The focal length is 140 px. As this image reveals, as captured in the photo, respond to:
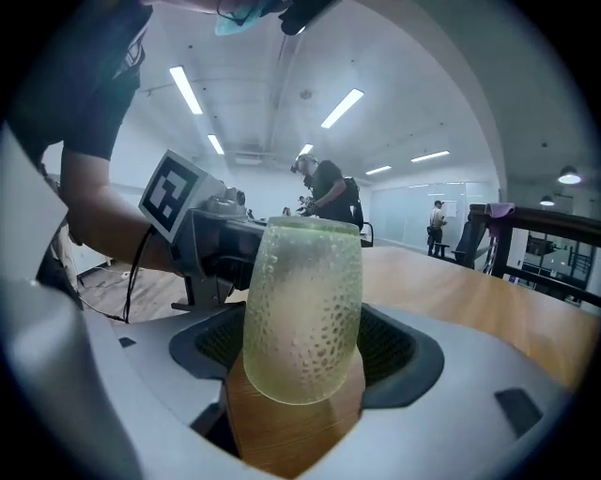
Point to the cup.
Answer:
(302, 309)

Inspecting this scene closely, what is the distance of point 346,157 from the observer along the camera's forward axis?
17.148 ft

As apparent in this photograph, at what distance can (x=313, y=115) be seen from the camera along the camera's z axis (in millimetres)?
3022

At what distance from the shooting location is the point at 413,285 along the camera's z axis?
0.278 metres

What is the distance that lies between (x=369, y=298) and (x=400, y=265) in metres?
0.271

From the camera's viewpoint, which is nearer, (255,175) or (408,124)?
(408,124)

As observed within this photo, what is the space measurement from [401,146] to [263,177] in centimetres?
536.6

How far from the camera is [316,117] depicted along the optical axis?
10.133ft

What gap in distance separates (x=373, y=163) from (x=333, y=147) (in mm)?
2210

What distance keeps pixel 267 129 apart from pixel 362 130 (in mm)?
2823

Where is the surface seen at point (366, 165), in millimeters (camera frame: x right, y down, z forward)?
(2968, -3225, 5694)

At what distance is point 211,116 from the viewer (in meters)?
2.646

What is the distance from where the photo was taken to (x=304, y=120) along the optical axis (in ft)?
10.584

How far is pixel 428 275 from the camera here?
1.078 feet

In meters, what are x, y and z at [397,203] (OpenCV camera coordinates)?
(3.962, -1.336, 5.085)

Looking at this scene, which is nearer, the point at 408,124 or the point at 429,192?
the point at 408,124

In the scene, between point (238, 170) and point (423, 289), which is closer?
point (423, 289)

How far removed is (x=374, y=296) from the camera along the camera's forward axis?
24.5 centimetres
